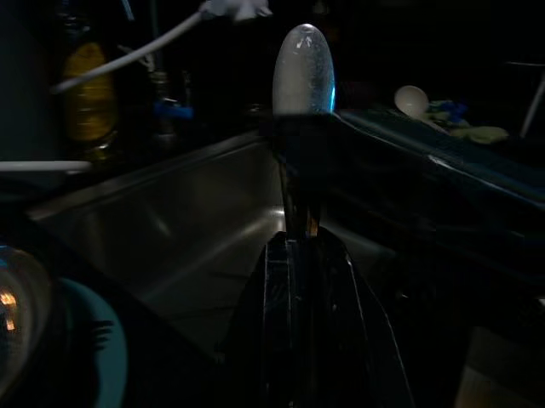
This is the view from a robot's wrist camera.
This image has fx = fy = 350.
nearer to lens (the surface at (228, 156) / the steel spoon at (302, 69)) ... steel spoon at (302, 69)
distant one of the surface at (103, 333), the surface at (64, 194) ... surface at (64, 194)
point-to-point distance the steel spoon at (302, 69)–the surface at (103, 333) (mm) ... 195
the surface at (214, 176) distance from the surface at (392, 364) (mm) ... 572
